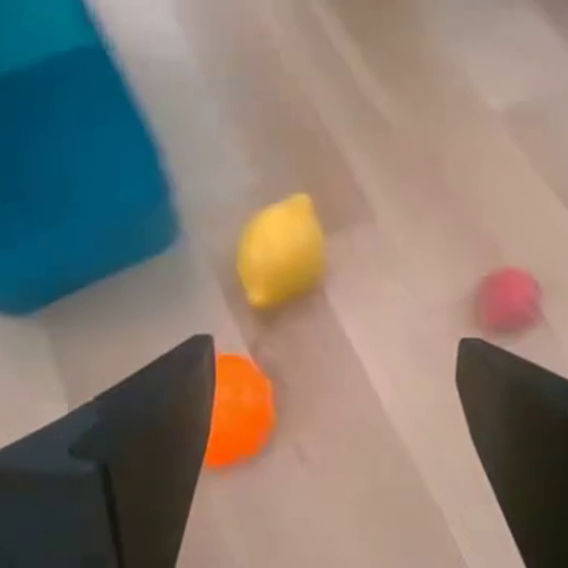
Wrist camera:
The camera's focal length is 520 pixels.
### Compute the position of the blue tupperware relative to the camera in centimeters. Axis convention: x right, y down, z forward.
(-15.8, -4.9, 29.8)

